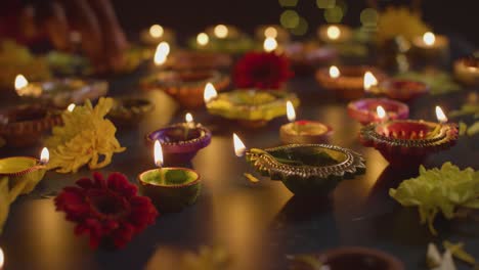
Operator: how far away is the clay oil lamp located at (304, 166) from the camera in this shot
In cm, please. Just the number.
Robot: 64.7
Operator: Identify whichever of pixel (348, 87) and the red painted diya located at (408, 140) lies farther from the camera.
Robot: pixel (348, 87)
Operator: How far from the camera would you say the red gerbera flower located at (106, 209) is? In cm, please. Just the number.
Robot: 60.4
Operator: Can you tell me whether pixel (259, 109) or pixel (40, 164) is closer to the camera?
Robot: pixel (40, 164)
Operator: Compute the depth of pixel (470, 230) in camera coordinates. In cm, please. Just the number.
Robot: 60.3
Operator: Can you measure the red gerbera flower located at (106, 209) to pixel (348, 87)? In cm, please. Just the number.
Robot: 36.6
